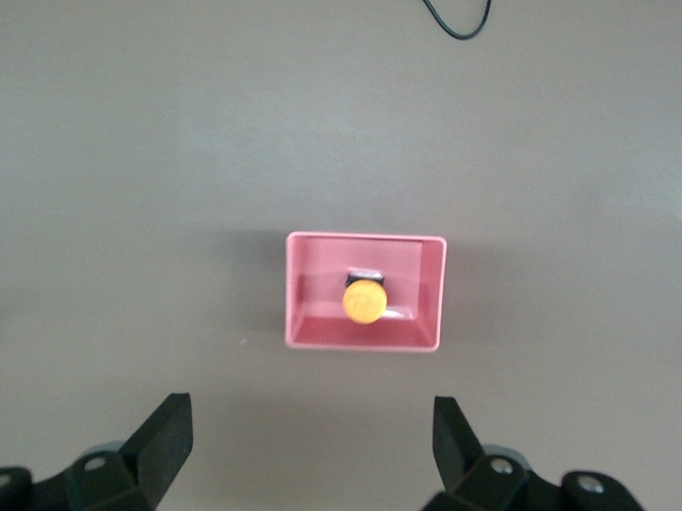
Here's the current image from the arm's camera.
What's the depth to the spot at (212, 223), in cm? 43.9 centimetres
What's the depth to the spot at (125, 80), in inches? 16.3 inches
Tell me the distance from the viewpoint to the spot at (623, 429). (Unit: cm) 48.1 centimetres
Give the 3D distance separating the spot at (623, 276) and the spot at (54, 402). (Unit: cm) 65.9 centimetres
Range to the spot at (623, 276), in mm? 452 millimetres
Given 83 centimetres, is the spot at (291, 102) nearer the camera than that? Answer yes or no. yes
